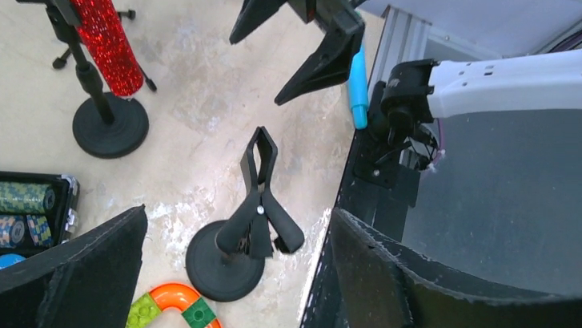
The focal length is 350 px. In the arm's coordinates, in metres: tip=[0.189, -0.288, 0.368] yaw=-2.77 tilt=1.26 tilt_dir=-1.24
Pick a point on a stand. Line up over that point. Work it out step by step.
Stand: at (230, 244)
Spot straight below the gripper: (230, 237)
Gap right in the picture ≈ 0.000 m
Gap up in the picture ≈ -0.002 m
Picture right, in the arm's axes = (cos(yaw), sin(yaw)) = (cos(-2.77), sin(-2.77)) = (-0.932, -0.363)
Picture up, in the arm's axes = (-sin(yaw), cos(yaw)) = (0.363, -0.932)
Move = gap right × picture right + gap up × picture up = 0.000 × (-0.932, -0.363) + (-0.002) × (0.363, -0.932) = (-0.001, 0.002) m
Goal = tip + move = (0.189, -0.288) + (-0.001, 0.002) = (0.188, -0.286) m
Distance to move = √((-0.001)² + 0.002²) = 0.002 m
Lined up already (within 0.02 m)? 0.002 < 0.02, so yes
